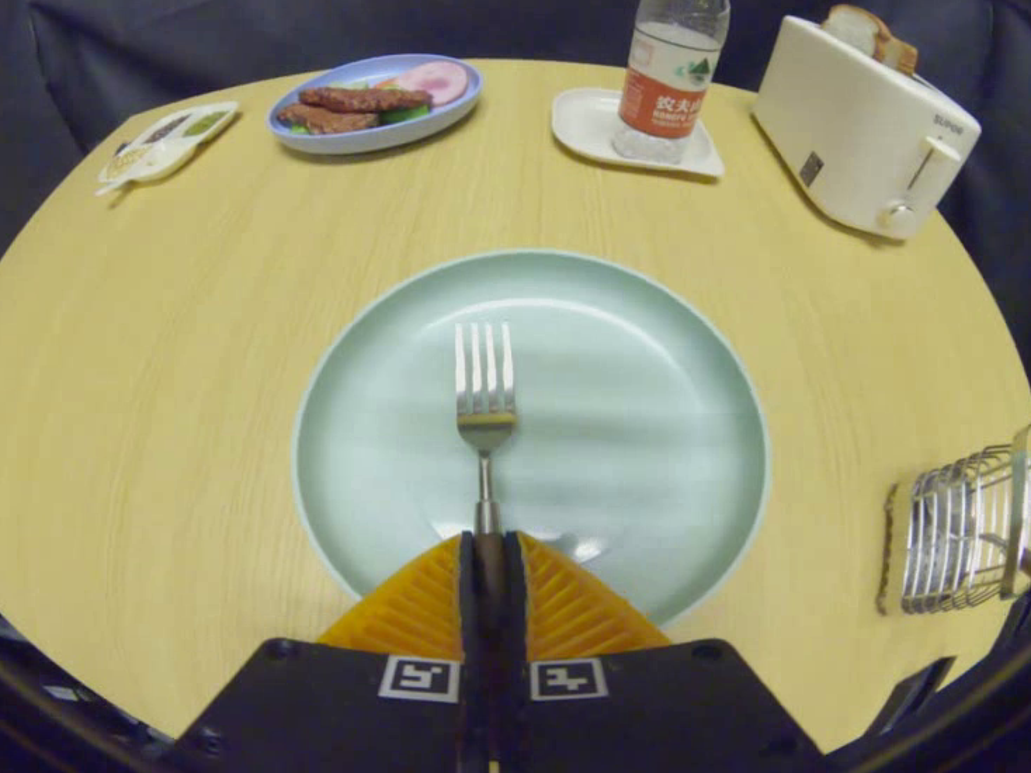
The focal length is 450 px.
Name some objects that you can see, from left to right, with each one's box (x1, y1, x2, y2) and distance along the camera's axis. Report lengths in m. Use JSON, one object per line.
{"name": "blue oval plate", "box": [268, 53, 483, 155], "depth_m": 0.399}
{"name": "light green plate", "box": [292, 250, 770, 623], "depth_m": 0.195}
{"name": "white square plate", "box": [552, 89, 725, 177], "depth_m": 0.360}

